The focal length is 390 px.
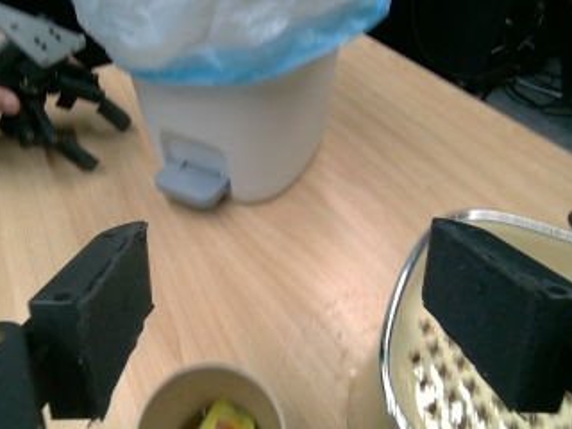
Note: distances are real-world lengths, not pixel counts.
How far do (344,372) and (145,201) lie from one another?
0.803 ft

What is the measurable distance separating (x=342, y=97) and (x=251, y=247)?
27.1 cm

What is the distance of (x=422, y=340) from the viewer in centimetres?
19.6

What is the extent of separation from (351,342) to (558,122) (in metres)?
1.810

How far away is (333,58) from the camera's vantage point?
0.355 meters

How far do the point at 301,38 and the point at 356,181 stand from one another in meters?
0.199

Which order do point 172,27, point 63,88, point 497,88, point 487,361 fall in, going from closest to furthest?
point 487,361
point 172,27
point 63,88
point 497,88

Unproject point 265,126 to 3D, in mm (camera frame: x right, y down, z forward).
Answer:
(-17, -71, 313)

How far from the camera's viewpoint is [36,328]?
0.060 metres

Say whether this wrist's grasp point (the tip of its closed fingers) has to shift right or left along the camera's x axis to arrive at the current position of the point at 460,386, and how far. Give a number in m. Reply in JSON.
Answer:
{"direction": "right", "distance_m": 0.079}

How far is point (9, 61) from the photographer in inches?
13.51

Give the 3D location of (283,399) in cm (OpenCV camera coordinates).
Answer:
(-0.2, 12.9, 27.1)

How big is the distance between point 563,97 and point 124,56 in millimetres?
1786

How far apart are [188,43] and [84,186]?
0.217 m

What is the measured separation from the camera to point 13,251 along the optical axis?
332 millimetres

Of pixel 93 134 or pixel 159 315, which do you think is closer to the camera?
pixel 159 315

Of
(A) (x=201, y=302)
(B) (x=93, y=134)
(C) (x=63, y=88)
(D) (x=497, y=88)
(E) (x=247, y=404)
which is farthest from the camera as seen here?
(D) (x=497, y=88)

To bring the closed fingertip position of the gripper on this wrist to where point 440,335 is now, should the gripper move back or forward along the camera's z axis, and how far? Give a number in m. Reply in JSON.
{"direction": "forward", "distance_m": 0.086}

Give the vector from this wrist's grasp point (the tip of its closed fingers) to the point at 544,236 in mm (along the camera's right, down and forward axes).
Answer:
(135, 5, 101)

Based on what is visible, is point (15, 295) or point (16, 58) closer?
point (15, 295)

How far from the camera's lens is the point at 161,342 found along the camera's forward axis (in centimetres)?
29.0

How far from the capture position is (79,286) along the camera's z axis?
6.4 cm

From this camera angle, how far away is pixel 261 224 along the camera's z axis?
14.65 inches

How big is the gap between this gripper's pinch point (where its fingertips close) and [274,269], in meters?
0.231

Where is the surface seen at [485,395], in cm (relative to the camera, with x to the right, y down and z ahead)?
(8.9, 8.1, 18.0)

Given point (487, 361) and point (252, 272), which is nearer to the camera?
point (487, 361)

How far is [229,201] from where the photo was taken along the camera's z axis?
1.277 feet
